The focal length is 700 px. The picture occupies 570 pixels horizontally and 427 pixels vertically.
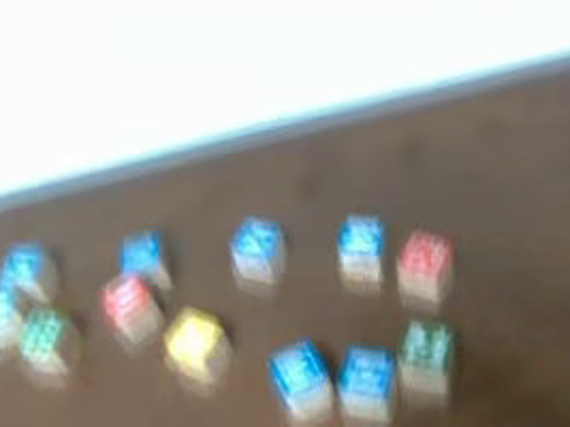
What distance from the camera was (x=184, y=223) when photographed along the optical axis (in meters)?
0.599

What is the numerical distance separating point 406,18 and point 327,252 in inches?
8.71

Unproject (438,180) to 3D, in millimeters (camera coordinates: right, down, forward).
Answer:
(127, -27, 566)

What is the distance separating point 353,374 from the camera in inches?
16.64

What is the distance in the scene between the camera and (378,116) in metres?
0.642

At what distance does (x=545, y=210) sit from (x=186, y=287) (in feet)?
0.926

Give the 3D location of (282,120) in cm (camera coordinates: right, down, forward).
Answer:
(-0.1, -8.7, 66.5)

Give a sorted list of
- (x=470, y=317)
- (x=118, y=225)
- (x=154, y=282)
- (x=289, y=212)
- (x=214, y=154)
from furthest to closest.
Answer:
(x=214, y=154) → (x=118, y=225) → (x=289, y=212) → (x=154, y=282) → (x=470, y=317)

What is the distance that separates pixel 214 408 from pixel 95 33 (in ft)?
1.064

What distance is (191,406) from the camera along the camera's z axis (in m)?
0.468

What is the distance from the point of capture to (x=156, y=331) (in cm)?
52.1

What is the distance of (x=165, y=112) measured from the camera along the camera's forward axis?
64.5cm

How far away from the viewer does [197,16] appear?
585mm

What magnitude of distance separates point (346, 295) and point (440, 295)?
2.71 inches

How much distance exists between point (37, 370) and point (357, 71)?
1.213 ft

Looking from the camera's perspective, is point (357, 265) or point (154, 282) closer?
point (357, 265)

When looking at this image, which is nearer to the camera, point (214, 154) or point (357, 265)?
point (357, 265)

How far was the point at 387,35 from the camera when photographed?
2.011 feet

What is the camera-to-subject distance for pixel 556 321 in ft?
1.468

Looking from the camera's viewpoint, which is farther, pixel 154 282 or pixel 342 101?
pixel 342 101

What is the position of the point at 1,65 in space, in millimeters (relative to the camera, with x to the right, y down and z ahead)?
(-236, -123, 600)

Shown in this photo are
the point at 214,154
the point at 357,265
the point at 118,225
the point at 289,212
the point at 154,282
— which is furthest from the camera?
the point at 214,154

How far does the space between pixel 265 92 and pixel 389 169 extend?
140 mm
